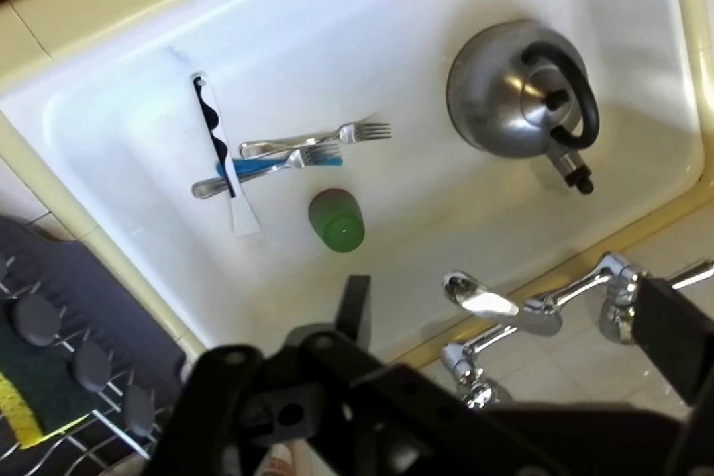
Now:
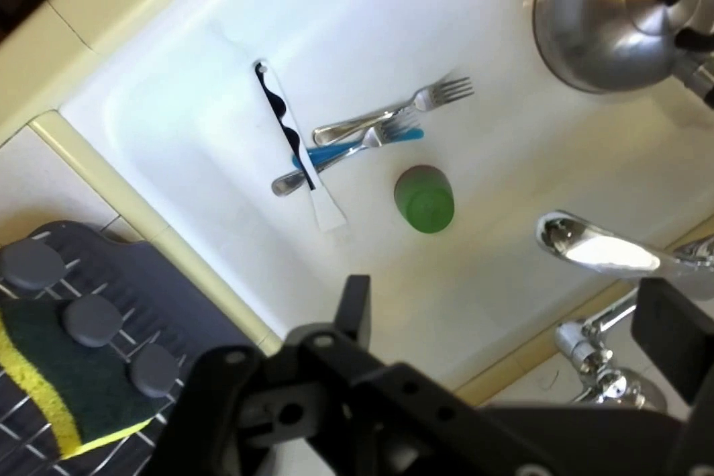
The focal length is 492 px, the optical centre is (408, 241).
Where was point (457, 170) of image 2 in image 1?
[367, 197]
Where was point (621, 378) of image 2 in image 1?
[487, 389]
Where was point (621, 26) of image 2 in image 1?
[513, 110]
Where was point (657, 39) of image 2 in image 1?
[537, 129]
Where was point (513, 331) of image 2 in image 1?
[401, 342]
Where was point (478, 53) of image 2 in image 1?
[398, 102]
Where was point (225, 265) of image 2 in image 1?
[149, 266]
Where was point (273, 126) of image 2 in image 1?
[202, 134]
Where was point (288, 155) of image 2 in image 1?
[213, 162]
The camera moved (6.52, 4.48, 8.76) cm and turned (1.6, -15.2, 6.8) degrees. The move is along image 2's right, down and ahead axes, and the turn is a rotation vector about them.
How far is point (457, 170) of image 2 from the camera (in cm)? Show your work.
In image 1: (367, 197)
Lens distortion: small
Corrected for the turn = (367, 197) rotated by (-1.6, 15.2, -6.8) degrees = (494, 208)
Shift in y = 208 − 170 = 38 px
Pixels from centre = 208 − 241 = -33 px
Depth = (focal length × move down − pixels from centre × move ahead) / shift = (492 × 4.48 − (-33) × 8.76) / 38 = (2204.16 − (-289.08)) / 38 = 2493.24 / 38 = 65.6 cm
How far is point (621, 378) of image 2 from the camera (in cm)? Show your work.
In image 1: (487, 389)
Lens distortion: small
Corrected for the turn = (487, 389) rotated by (-1.6, 15.2, -6.8) degrees = (652, 398)
Shift in x = 652 − 621 = 31 px
Pixels from centre = 652 − 408 = 244 px
Depth = (focal length × move right − pixels from centre × move ahead) / shift = (492 × 6.52 − 244 × 8.76) / 31 = (3207.84 − 2137.44) / 31 = 1070.4 / 31 = 34.5 cm
